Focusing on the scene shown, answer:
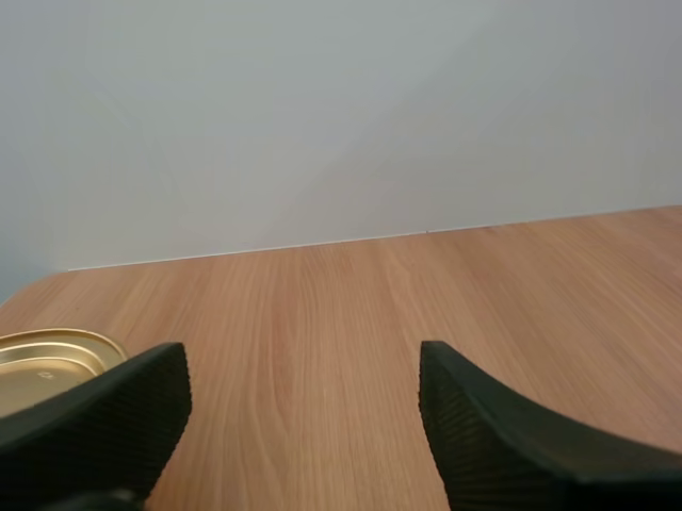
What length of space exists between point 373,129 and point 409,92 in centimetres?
5.3

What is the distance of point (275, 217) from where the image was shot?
0.488 m

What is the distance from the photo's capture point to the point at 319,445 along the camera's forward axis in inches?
10.34

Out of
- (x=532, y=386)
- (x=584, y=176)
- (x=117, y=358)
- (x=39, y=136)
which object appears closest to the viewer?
(x=117, y=358)

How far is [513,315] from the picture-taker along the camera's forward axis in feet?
1.180

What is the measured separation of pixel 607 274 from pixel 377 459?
0.982 ft

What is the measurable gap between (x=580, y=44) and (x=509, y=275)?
247 millimetres

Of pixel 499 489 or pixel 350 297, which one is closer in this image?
pixel 499 489

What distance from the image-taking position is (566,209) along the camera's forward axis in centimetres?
51.0

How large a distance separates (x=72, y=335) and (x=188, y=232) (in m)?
0.244

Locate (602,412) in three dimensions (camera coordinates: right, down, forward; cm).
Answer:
(16.5, 10.3, 26.6)

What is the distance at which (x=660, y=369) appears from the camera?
292mm

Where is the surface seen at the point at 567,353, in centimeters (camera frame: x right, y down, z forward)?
(16.7, 7.6, 31.4)

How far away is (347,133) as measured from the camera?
44.5cm

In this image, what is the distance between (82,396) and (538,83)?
0.482m

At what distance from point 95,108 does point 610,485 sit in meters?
0.493

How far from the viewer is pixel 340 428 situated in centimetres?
27.2

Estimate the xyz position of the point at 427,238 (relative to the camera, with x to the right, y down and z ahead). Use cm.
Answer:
(9.5, -1.9, 49.8)

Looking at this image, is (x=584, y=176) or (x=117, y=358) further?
(x=584, y=176)

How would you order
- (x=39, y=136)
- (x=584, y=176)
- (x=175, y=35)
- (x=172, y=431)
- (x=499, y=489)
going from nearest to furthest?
(x=499, y=489)
(x=172, y=431)
(x=175, y=35)
(x=39, y=136)
(x=584, y=176)

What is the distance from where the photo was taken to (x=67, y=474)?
70 millimetres

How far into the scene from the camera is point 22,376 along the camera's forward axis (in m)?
0.256

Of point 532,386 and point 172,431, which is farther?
point 532,386
